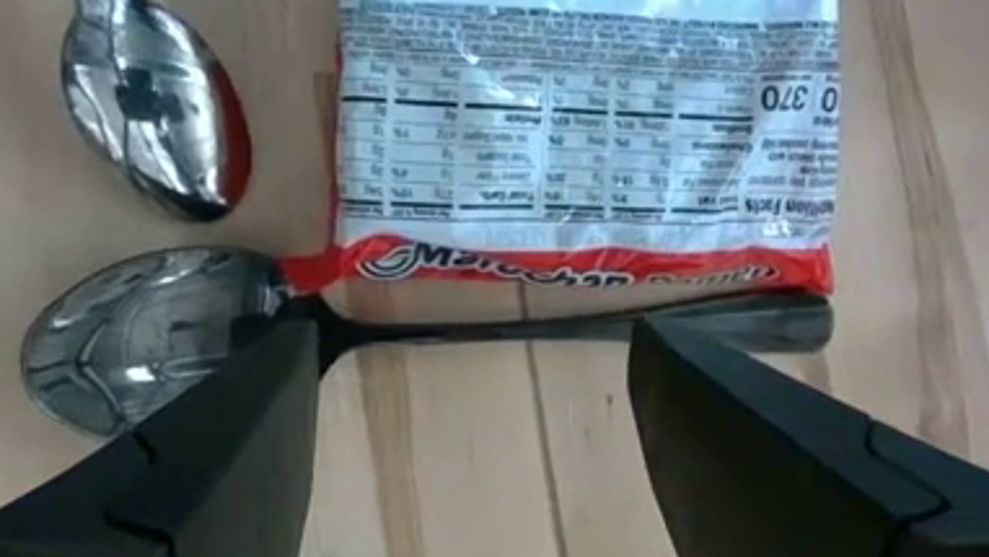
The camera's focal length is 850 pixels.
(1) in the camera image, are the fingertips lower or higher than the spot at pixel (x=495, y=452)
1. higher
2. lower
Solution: 1
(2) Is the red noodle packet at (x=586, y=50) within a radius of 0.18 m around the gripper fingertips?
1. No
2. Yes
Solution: 2
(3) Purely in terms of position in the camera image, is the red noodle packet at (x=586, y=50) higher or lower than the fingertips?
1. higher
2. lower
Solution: 1
